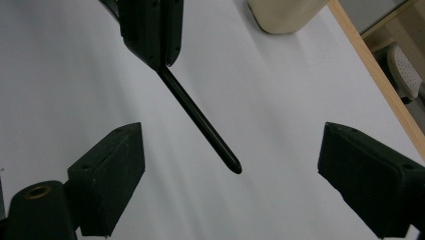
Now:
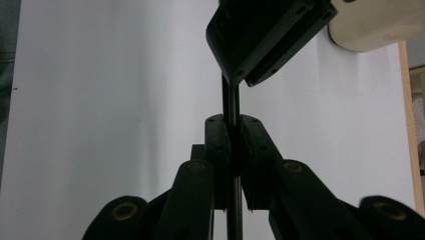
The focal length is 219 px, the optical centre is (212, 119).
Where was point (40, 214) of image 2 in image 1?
out of view
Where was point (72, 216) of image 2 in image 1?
out of view
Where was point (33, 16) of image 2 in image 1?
[1, 110]
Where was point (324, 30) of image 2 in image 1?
[254, 26]
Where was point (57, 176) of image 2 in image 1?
hidden
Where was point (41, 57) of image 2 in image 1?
[16, 139]
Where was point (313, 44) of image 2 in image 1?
[249, 41]
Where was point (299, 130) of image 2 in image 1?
[264, 116]
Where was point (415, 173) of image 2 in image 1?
[403, 113]
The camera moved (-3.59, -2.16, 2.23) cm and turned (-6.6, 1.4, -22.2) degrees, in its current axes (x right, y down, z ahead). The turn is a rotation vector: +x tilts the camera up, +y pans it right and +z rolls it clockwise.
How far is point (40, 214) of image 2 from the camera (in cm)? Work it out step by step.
Same point in image 1: out of view, so can't triangulate
Depth by eye ~ 12.5 cm
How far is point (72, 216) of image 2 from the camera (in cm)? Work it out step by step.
Same point in image 1: out of view, so can't triangulate
Depth by eye ~ 13.2 cm
